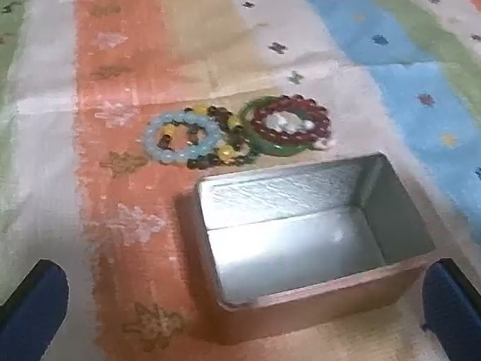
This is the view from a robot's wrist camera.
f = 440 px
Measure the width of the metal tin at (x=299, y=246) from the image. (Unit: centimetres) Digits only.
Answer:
10.8
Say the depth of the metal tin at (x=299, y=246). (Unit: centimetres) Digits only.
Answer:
32.5
